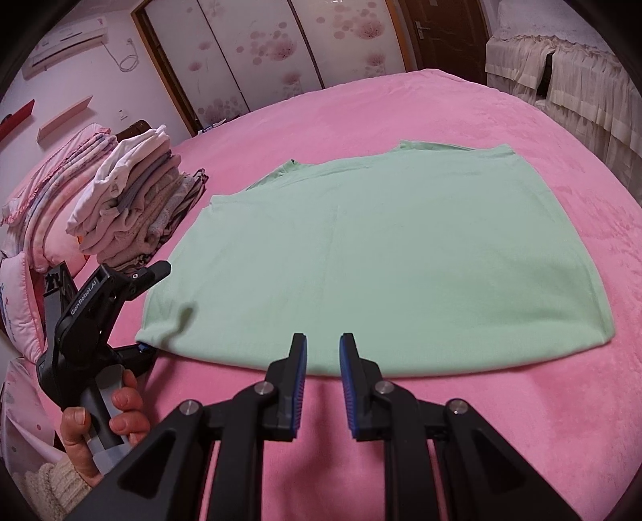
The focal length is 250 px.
Input: 34 cm: is the surface at 141,289 farther than that from the camera?
Output: no
Input: need distance the surface at 131,404 to the surface at 525,339
(in cm) Tell me briefly.
Output: Somewhere around 30.6 cm.
Input: What's the camera's distance to the surface at 284,315 in cm? Tell me briefly.
Output: The depth is 19.1 cm.
Input: Which is farther away in this picture, the surface at 358,365 or the surface at 445,377? Tell me briefly.
Output: The surface at 445,377, I'd say.
Input: What's the camera depth reading for the surface at 131,404 in cm? Tell me briefly.
Output: 14.1 cm from the camera.
Input: Does the surface at 291,377 lie farther from the camera than the surface at 525,339?
Output: no
